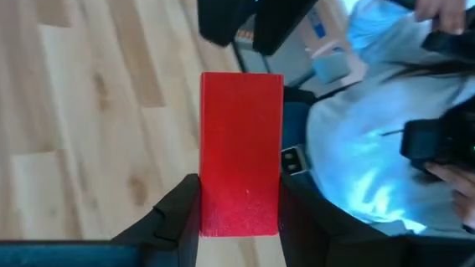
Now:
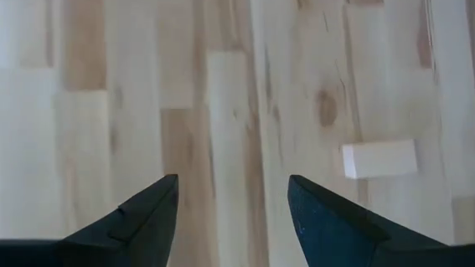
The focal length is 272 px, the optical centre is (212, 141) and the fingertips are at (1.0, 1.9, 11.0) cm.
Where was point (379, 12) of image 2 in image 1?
[165, 112]
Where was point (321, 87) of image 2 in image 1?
[131, 175]
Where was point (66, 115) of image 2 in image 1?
out of view
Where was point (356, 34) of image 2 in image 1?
[152, 130]
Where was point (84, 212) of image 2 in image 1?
out of view
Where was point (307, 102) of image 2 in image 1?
[122, 189]
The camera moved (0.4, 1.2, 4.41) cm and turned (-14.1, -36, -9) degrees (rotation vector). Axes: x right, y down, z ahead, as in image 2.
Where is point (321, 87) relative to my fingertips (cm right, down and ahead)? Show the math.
In image 1: (131, 175)
Lens distortion: small
Without the rotation = (131, 175) rotated by (14.1, 36, 9) degrees = (309, 106)
Parallax in y = 106 − 87 = 19 px
Pixels from centre = 106 − 141 = -35 px
Depth = (focal length × move down − pixels from centre × move ahead) / parallax = (272 × 1.2 − (-35) × 4.41) / 19 = (326.4 − (-154.35)) / 19 = 480.75 / 19 = 25.3 cm
Right of the camera = (x − centre x) × depth / focal length = (321 − 212) × 25.3 / 272 = 10.1 cm
Down from the camera = (y − centre y) × depth / focal length = (87 − 141) × 25.3 / 272 = -5.0 cm
Offset = (right, down, depth) − fingertips = (10.1, -5.0, 25.3) − (1.0, 1.9, 11.0) = (9.1, -6.9, 14.3) cm
Between the fingers? no
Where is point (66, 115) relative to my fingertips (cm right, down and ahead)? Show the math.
In image 1: out of view, so can't triangulate
Depth by eye ≈ 23.0 cm
Right of the camera ≈ -12.5 cm
Down from the camera ≈ -2.2 cm
Offset = (right, down, depth) − fingertips = (-12.5, -2.2, 23.0) − (1.0, 1.9, 11.0) = (-13.5, -4.1, 12.0) cm
Between the fingers? no
